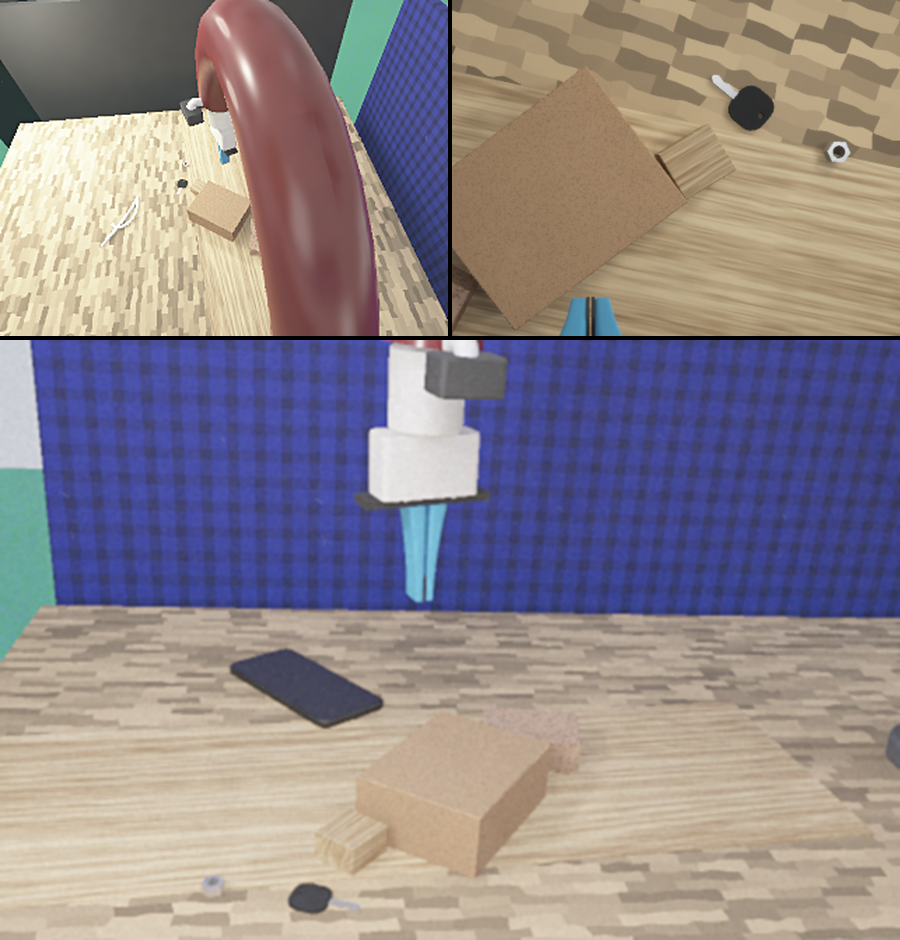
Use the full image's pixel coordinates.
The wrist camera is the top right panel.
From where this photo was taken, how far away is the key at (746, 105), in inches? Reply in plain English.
12.3 inches, roughly.

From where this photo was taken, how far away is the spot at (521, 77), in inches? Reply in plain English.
11.5 inches, roughly.

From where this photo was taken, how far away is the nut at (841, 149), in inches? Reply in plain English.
12.7 inches, roughly.

